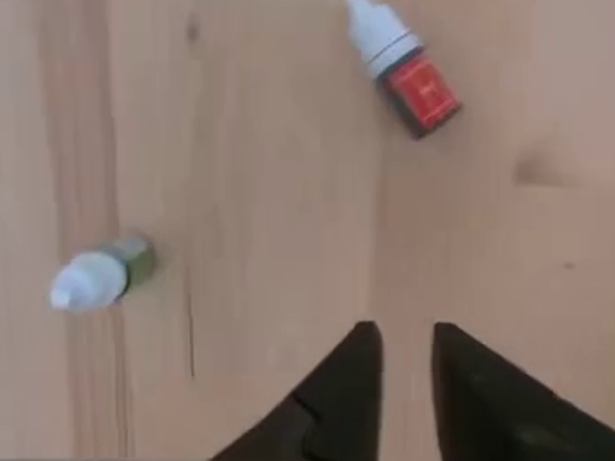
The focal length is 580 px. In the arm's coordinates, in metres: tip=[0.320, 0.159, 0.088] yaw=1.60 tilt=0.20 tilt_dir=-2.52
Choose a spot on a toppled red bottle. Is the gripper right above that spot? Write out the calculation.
Toppled red bottle: at (397, 77)
Going straight down, the gripper lands at: (416, 268)
Error right in the picture ~ -0.007 m
Error up in the picture ~ 0.063 m
Picture right, in the arm's axes = (cos(yaw), sin(yaw)) = (cos(1.60), sin(1.60)) = (-0.029, 1.000)
Picture up, in the arm's axes = (-sin(yaw), cos(yaw)) = (-1.000, -0.029)
Move = error right * picture right + error up * picture up = -0.007 * (-0.029, 1.000) + 0.063 * (-1.000, -0.029) = (-0.063, -0.009) m
Goal = tip + move = (0.320, 0.159) + (-0.063, -0.009) = (0.257, 0.150) m
Distance to move = sqrt((-0.063)**2 + (-0.009)**2) = 0.064 m
Lined up (within 0.02 m)? 0.064 >= 0.02, so no
